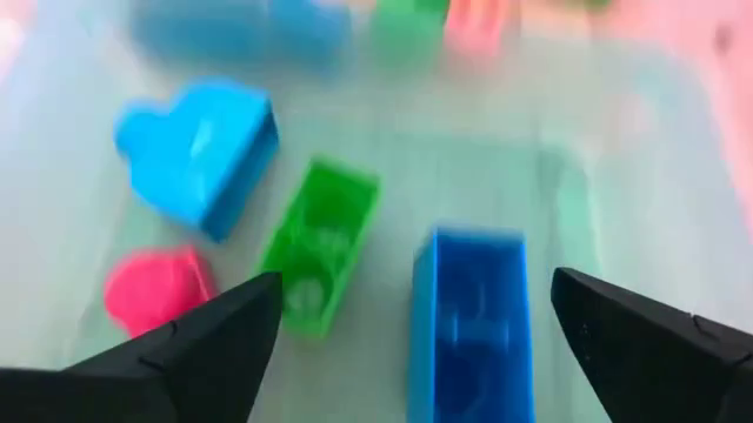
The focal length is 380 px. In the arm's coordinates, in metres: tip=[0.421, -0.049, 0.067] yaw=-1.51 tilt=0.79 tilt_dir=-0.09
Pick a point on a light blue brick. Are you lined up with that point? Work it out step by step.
Light blue brick: pixel (201, 148)
Spot straight below the gripper: (381, 320)
Offset right in the picture: about -0.078 m
Offset up in the picture: about 0.062 m
Picture right, in the arm's axes = (cos(yaw), sin(yaw)) = (cos(-1.51), sin(-1.51)) = (0.061, -0.998)
Picture up, in the arm's axes = (-sin(yaw), cos(yaw)) = (0.998, 0.061)
Move = offset right * picture right + offset up * picture up = -0.078 * (0.061, -0.998) + 0.062 * (0.998, 0.061) = (0.057, 0.082) m
New position = tip + move = (0.421, -0.049) + (0.057, 0.082) = (0.478, 0.033) m
Distance to move = sqrt(0.057^2 + 0.082^2) = 0.100 m
Lined up (within 0.02 m)? 0.100 >= 0.02, so no
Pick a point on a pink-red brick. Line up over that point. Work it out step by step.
Pink-red brick: pixel (154, 288)
Spot straight below the gripper: (381, 320)
Offset right in the picture: about -0.084 m
Offset up in the picture: about 0.004 m
Picture right, in the arm's axes = (cos(yaw), sin(yaw)) = (cos(-1.51), sin(-1.51)) = (0.061, -0.998)
Picture up, in the arm's axes = (-sin(yaw), cos(yaw)) = (0.998, 0.061)
Move = offset right * picture right + offset up * picture up = -0.084 * (0.061, -0.998) + 0.004 * (0.998, 0.061) = (-0.001, 0.084) m
New position = tip + move = (0.421, -0.049) + (-0.001, 0.084) = (0.420, 0.035) m
Distance to move = sqrt((-0.001)^2 + 0.084^2) = 0.084 m
Lined up before the move (within 0.02 m)? 0.084 >= 0.02, so no
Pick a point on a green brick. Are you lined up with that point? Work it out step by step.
Green brick: pixel (318, 246)
Spot straight below the gripper: (381, 320)
Offset right in the picture: about -0.029 m
Offset up in the picture: about 0.021 m
Picture right, in the arm's axes = (cos(yaw), sin(yaw)) = (cos(-1.51), sin(-1.51)) = (0.061, -0.998)
Picture up, in the arm's axes = (-sin(yaw), cos(yaw)) = (0.998, 0.061)
Move = offset right * picture right + offset up * picture up = -0.029 * (0.061, -0.998) + 0.021 * (0.998, 0.061) = (0.019, 0.030) m
New position = tip + move = (0.421, -0.049) + (0.019, 0.030) = (0.440, -0.019) m
Distance to move = sqrt(0.019^2 + 0.030^2) = 0.036 m
Lined up (within 0.02 m)? 0.036 >= 0.02, so no
